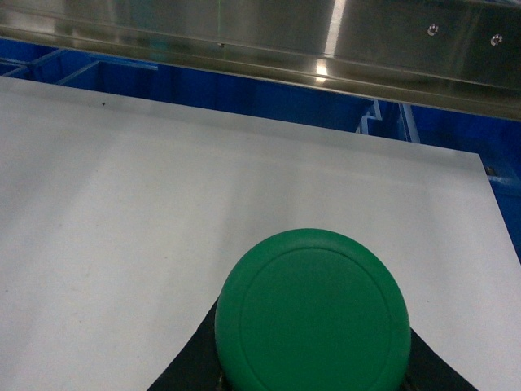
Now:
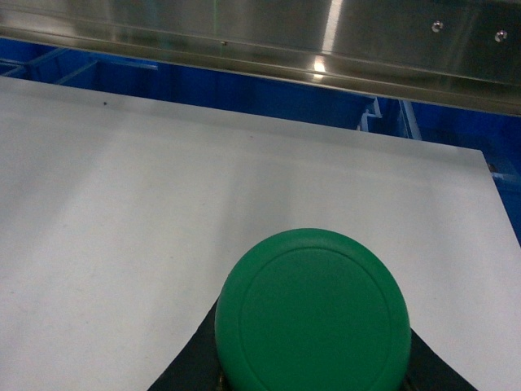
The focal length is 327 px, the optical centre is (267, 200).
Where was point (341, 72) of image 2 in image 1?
[341, 75]
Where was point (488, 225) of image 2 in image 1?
[486, 229]
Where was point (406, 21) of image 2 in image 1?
[404, 24]
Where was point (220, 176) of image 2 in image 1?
[217, 177]
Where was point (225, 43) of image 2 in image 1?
[222, 45]
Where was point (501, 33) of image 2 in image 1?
[497, 37]
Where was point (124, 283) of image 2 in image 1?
[119, 283]
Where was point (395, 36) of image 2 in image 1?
[393, 39]
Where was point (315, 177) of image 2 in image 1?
[313, 180]
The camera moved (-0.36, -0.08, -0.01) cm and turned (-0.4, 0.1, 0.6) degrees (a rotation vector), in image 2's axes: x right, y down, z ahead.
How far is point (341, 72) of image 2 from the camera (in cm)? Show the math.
Match in image 1: (341, 75)
Lens distortion: small
With the camera's turn undone = (341, 75) rotated by (0.4, -0.1, -0.6) degrees = (339, 72)
Shift in x = 339 − 341 = -2 px, too small to triangulate
Depth ≈ 34.0 cm
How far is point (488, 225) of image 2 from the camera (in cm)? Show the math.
Match in image 1: (486, 229)
Lens distortion: small
With the camera's turn undone = (486, 229) rotated by (0.4, -0.1, -0.6) degrees = (485, 224)
Shift in x = 485 − 488 = -3 px, too small to triangulate
Depth ≈ 35.4 cm
